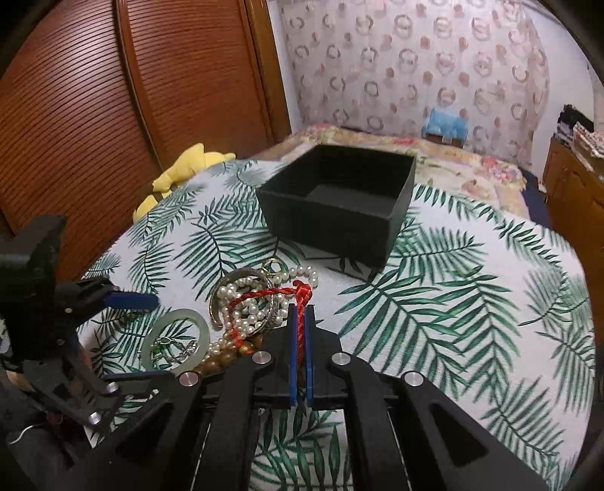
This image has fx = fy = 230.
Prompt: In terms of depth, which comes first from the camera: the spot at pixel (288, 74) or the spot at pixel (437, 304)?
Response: The spot at pixel (437, 304).

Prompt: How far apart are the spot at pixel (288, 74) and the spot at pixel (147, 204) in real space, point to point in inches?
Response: 80.1 inches.

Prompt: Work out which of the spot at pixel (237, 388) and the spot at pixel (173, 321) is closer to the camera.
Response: The spot at pixel (237, 388).

